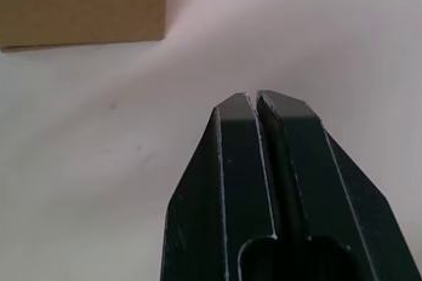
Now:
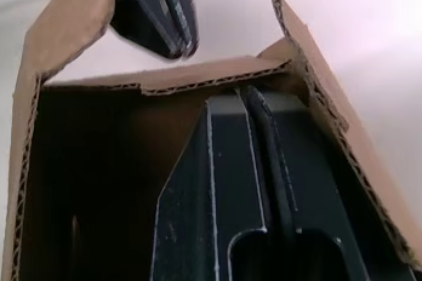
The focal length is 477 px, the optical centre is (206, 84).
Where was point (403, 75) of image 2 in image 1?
out of view
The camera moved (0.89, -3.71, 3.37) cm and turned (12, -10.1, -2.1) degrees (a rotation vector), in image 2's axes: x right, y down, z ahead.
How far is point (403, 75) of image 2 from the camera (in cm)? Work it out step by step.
In image 1: out of view, so can't triangulate
Estimated depth ≈ 18.7 cm
